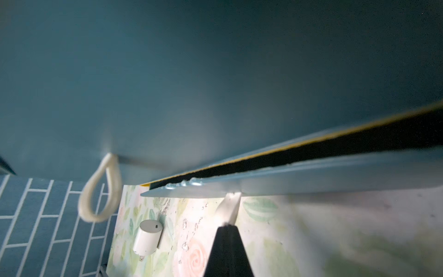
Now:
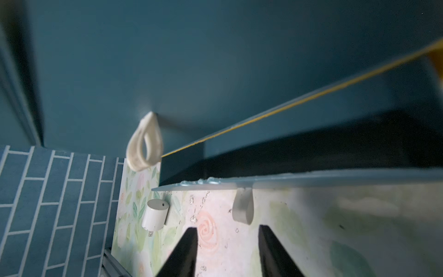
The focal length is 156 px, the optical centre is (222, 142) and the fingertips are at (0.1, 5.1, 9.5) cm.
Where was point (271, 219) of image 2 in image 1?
[265, 259]
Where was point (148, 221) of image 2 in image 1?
[139, 245]
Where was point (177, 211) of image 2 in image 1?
[170, 235]
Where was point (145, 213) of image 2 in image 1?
[137, 236]
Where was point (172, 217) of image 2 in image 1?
[165, 240]
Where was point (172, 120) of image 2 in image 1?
[136, 159]
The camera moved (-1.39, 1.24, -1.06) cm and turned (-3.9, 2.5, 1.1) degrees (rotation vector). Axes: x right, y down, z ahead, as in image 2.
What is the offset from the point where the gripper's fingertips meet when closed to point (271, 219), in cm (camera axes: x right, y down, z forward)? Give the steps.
Same point in image 1: (265, 259)
Lens distortion: small
Without the rotation = (265, 259) rotated by (3.9, -2.5, -1.1) degrees = (258, 241)
Parallax in y = 241 - 219 = 22 px
Pixels from centre = 241 - 142 = 99 px
Depth = (focal length * move down - pixels from centre * move ahead) / parallax = (156 * 1.24 - 99 * (-1.06)) / 22 = (193.44 - (-104.94)) / 22 = 298.38 / 22 = 13.6 cm
Right of the camera: about 4.3 cm
Down from the camera: about 6.2 cm
Offset = (right, down, depth) - fingertips = (4.3, 6.2, 13.6) - (0.1, 5.1, 9.5) = (4.2, 1.1, 4.1) cm
Between the fingers? no
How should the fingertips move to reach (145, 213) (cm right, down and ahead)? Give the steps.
Same point in image 1: (137, 236)
Lens distortion: small, but non-square pixels can throw off triangulation
Depth by eye: about 24.8 cm
Right of the camera: about -12.3 cm
Down from the camera: about 10.6 cm
Offset = (right, down, depth) - fingertips = (-12.3, 10.6, 24.8) - (0.1, 5.1, 9.5) = (-12.4, 5.5, 15.3) cm
Between the fingers? no
